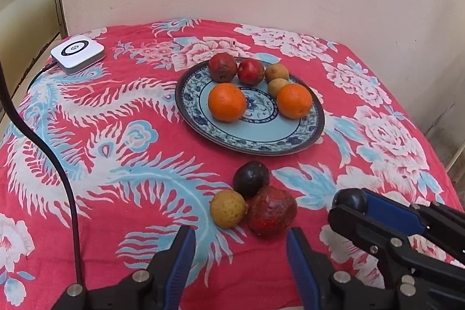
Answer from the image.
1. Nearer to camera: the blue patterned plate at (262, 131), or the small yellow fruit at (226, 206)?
The small yellow fruit is nearer the lens.
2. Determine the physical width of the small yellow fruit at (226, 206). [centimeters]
Around 2.3 centimeters, I'd say.
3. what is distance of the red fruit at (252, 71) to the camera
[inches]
Roughly 8.7 inches from the viewpoint.
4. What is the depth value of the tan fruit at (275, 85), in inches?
Approximately 8.9 inches.
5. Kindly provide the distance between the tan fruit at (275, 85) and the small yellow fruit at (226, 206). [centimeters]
approx 14.6 centimeters
